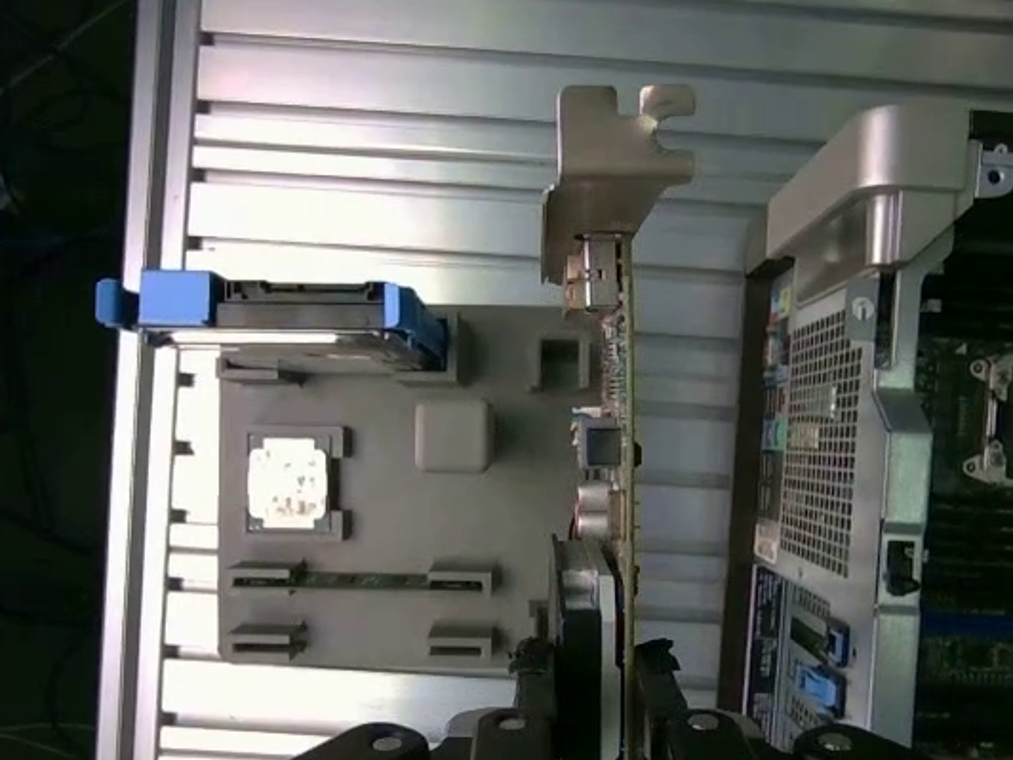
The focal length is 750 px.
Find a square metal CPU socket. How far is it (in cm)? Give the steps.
Location: (292, 461)
Edges: (294, 535), (296, 427)
Size in pixels = √((296 − 294)² + (535 − 427)²) = 108 px
Actual size ≈ 6.1 cm
Distance from the camera = focal length × actual size ÷ size in pixels = 750 × 6.1 ÷ 108 = 42.4 cm
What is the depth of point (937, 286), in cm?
41.2
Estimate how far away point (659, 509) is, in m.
0.437
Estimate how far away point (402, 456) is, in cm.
43.1
